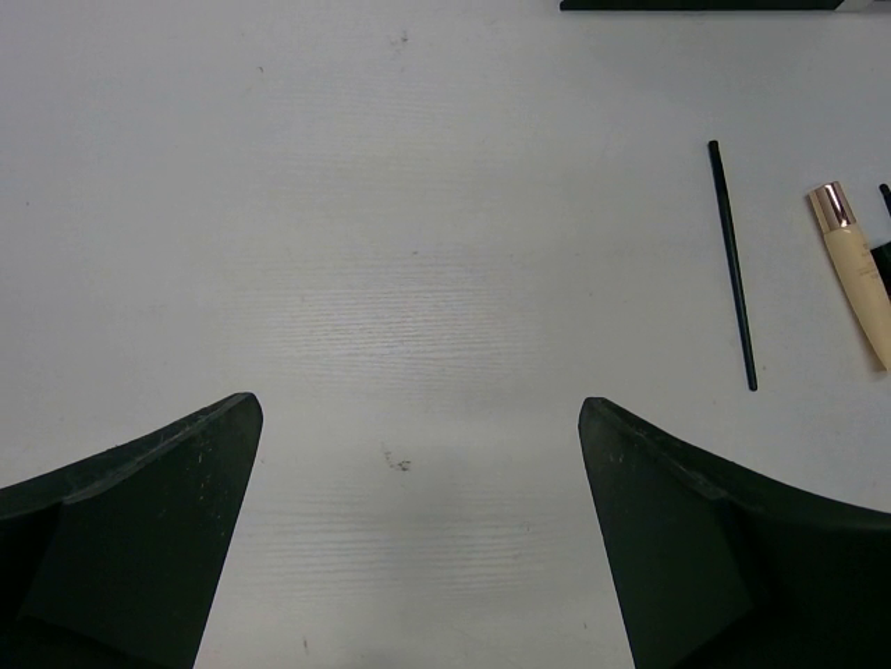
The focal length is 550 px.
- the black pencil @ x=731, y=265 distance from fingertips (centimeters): 28
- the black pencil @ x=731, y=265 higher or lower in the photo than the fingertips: higher
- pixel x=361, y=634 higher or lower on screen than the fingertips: lower
